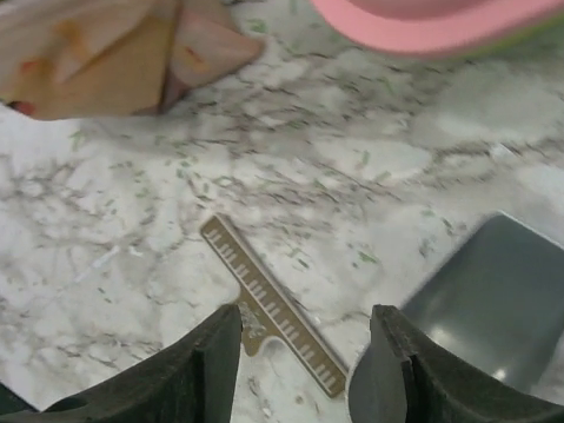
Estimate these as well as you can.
### Would a small rightward step of the gripper, as seen by the wrist camera, shrink its side-to-side gap to the grey metal scoop located at (498, 305)?
yes

### If the robot turns its camera a little to the right, does the pink litter box located at (402, 12) move toward the middle of the view?
yes

